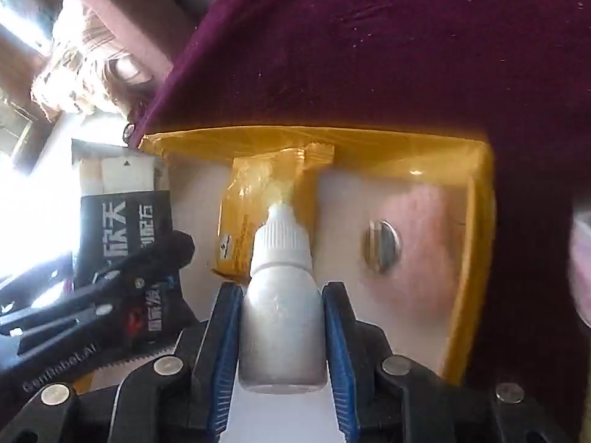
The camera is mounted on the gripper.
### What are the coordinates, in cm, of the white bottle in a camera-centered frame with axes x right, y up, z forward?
0.1, -3.7, 9.9

